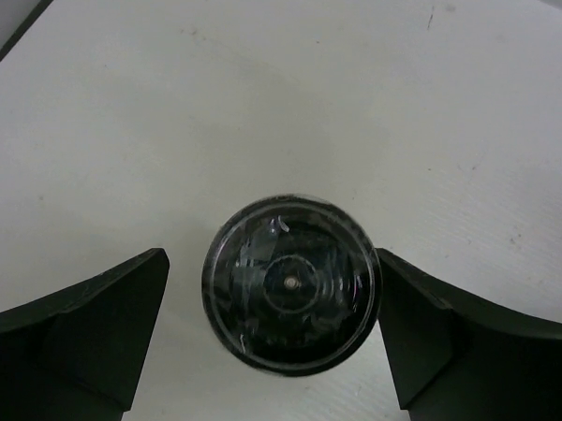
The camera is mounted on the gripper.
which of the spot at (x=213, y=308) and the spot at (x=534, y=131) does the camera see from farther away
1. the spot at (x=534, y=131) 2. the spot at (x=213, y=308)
1
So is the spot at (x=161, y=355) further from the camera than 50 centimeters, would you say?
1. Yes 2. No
2
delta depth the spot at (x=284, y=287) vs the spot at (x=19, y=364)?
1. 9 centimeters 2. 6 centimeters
2
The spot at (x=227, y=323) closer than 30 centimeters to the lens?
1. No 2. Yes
2
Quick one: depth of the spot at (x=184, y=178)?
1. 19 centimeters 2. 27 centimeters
2
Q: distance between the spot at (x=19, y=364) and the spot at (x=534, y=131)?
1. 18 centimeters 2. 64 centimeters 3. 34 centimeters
3
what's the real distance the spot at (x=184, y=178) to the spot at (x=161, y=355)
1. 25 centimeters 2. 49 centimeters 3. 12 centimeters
3
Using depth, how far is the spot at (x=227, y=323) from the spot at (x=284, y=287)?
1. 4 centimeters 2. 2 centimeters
2
